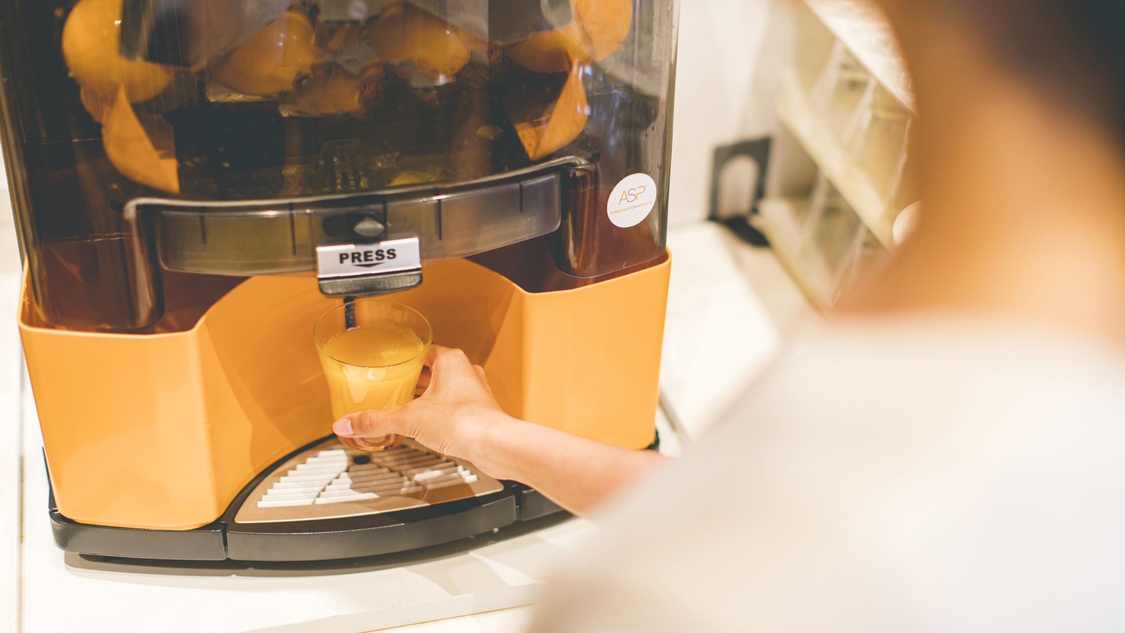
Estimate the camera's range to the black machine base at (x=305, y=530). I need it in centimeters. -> 98 centimeters
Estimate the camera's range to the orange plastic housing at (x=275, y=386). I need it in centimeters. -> 100 centimeters
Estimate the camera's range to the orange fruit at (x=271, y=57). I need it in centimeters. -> 84 centimeters
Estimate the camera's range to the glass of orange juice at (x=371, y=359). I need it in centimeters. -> 99 centimeters
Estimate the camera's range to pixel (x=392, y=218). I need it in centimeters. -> 87 centimeters
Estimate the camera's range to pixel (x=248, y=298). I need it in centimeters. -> 94 centimeters
